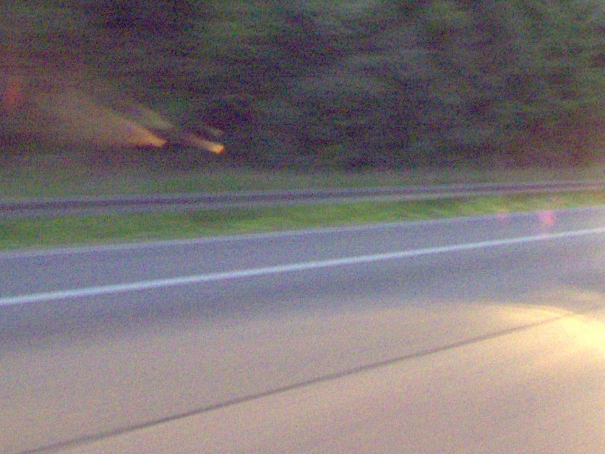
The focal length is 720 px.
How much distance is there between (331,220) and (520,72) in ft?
72.1

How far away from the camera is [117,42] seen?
86.2 feet

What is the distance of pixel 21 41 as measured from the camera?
22.0m

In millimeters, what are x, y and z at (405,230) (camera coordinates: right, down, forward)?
(2146, 63, 14829)

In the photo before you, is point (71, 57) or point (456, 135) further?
point (456, 135)

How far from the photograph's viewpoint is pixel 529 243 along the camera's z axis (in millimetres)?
12449

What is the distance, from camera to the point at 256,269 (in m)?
9.69

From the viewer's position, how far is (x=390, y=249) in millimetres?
11899

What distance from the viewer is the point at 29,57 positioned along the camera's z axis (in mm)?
23217

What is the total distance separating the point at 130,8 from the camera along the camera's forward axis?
89.1ft

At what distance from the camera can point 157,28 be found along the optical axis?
27.5 meters

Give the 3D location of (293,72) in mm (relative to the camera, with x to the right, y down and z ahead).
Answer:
(-361, -5806, 27693)

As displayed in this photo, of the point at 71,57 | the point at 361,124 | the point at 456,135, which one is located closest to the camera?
the point at 71,57

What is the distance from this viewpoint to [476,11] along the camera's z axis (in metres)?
34.2

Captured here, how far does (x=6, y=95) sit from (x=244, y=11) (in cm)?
877

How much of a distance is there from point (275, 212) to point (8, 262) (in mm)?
6381

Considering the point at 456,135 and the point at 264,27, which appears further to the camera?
the point at 456,135

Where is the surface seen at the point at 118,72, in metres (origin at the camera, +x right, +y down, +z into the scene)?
(-6.48, -5.27, 25.41)

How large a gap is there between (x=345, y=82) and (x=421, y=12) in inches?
298

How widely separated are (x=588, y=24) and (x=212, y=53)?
24.2m

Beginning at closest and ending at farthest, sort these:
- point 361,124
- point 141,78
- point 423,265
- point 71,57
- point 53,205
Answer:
point 423,265
point 53,205
point 71,57
point 141,78
point 361,124

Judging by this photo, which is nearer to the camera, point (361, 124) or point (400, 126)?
point (361, 124)

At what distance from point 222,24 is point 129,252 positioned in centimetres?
1341
